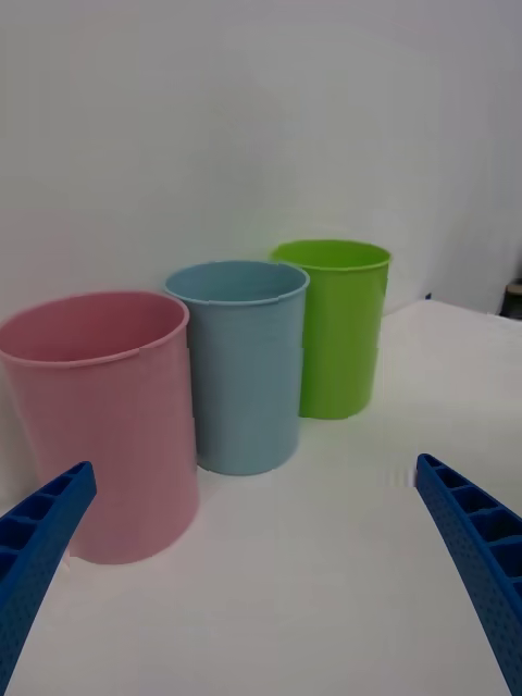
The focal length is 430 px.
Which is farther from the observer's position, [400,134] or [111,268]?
[400,134]

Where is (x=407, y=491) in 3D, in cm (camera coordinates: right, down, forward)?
(16.9, 16.1, 48.7)

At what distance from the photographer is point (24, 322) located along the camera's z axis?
1.325ft

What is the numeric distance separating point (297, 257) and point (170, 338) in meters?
0.352

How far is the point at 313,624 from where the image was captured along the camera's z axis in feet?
1.164

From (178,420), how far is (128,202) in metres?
0.241

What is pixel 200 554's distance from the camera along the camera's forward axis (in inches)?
16.61

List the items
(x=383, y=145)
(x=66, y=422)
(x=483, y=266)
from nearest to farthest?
(x=66, y=422)
(x=383, y=145)
(x=483, y=266)

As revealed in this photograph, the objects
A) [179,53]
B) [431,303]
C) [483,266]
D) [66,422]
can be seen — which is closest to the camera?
[66,422]

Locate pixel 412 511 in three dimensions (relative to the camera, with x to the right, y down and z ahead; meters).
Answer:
(0.166, 0.175, 0.460)

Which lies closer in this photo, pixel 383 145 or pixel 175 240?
pixel 175 240

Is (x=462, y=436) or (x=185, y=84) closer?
(x=185, y=84)

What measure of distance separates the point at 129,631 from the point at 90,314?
297 mm

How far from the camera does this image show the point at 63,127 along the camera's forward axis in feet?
1.276

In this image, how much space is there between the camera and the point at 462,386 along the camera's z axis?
0.688 metres

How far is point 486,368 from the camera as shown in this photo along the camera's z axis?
0.737 meters

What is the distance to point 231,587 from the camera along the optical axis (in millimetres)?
388

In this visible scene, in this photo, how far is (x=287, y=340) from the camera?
0.462 meters

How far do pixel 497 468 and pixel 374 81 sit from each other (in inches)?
22.99

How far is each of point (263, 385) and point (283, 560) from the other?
0.175m

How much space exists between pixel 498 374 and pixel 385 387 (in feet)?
0.664

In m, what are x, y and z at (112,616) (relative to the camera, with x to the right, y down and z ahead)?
(-0.128, 0.232, 0.369)

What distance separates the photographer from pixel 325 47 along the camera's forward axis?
563 millimetres
